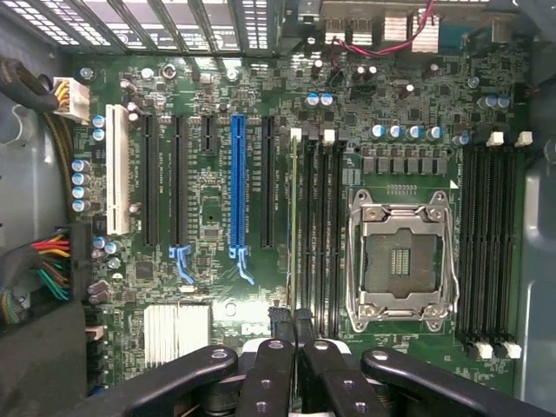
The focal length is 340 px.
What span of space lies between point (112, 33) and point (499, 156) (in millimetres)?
268

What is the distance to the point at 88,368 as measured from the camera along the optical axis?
23.6 centimetres

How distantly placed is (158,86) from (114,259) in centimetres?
12.5

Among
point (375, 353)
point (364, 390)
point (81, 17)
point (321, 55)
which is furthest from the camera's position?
point (321, 55)

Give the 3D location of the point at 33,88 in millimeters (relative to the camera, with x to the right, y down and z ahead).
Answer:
(-139, -71, 193)

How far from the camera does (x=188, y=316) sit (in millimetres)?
237

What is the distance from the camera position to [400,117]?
24.2cm

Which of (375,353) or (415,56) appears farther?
(415,56)

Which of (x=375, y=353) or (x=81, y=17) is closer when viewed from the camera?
(x=375, y=353)

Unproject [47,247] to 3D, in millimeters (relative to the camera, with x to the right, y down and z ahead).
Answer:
(-136, 21, 201)

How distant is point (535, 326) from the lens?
0.24 metres

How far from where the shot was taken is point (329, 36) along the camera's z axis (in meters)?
0.22

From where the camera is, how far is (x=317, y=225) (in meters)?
0.24

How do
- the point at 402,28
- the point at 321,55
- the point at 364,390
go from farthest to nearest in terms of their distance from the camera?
the point at 321,55 > the point at 402,28 > the point at 364,390

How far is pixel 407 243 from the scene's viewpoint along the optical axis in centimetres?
24.3

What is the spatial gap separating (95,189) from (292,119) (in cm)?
14.6

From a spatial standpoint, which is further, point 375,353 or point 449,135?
point 449,135

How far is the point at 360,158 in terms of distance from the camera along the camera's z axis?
0.24 meters

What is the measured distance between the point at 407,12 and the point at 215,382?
0.751ft

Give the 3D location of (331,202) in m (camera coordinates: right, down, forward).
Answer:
(0.038, -0.007, 0.241)

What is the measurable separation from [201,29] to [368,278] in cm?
19.5

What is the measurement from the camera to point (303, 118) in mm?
239

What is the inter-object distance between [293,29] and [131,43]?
10.6 centimetres
